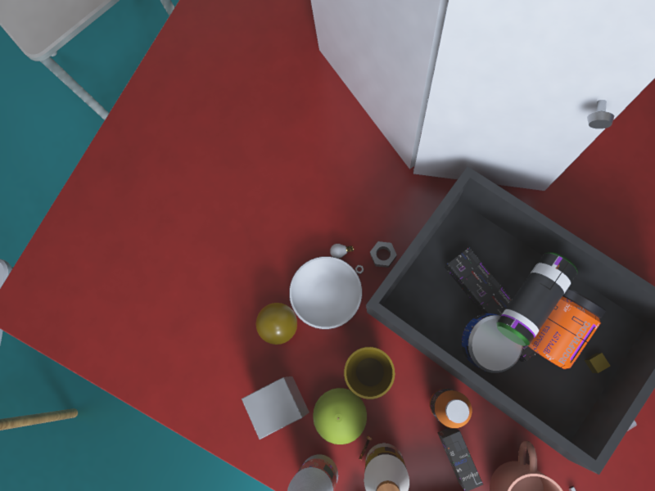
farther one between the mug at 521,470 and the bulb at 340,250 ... bulb
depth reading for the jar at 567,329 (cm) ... 78.0
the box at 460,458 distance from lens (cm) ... 80.1
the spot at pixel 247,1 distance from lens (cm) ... 107.0
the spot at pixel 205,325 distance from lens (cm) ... 94.3
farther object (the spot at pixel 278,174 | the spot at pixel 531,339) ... spot at pixel 278,174
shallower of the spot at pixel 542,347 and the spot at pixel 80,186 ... spot at pixel 542,347
